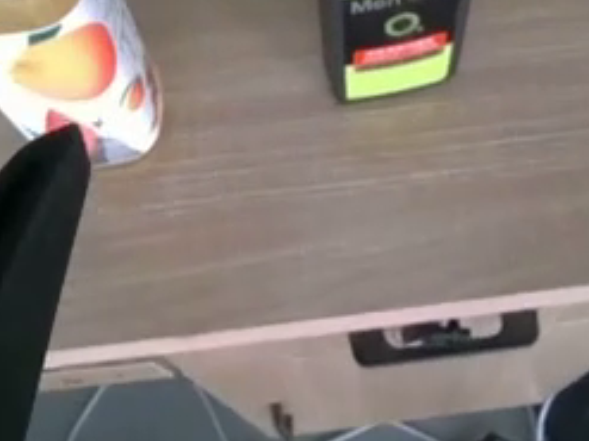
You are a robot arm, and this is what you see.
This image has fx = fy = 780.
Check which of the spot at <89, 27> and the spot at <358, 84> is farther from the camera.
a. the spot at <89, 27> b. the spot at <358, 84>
b.
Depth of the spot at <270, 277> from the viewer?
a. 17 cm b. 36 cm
b.
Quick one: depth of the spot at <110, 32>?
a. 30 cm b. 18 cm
a.
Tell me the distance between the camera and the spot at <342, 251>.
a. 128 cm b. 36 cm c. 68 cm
b.
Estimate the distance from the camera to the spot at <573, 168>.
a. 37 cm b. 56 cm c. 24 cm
a.
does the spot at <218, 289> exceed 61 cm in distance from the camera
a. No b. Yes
a.
